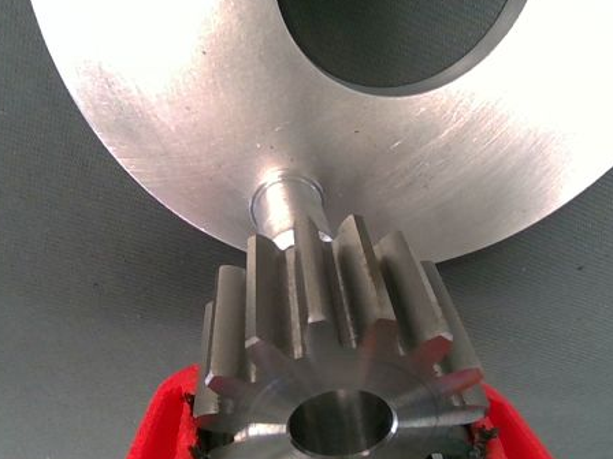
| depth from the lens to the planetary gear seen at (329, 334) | 66 mm. |
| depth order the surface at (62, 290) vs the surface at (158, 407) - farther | The surface at (62, 290). |
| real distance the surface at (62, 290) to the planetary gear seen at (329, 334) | 89 mm. |
